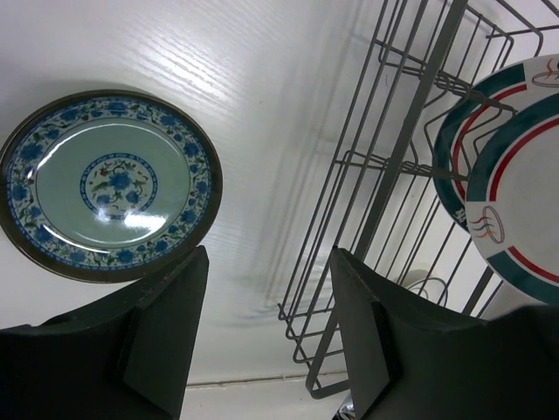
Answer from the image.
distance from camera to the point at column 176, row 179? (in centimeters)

Approx. 27.8 cm

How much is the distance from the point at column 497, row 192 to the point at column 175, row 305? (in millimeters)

Approx. 341 mm

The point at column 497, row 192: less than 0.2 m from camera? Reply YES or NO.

NO

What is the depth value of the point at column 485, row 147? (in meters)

Approx. 0.341 m

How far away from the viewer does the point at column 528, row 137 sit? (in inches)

Approx. 12.4 in

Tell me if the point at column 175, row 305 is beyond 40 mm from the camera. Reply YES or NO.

YES

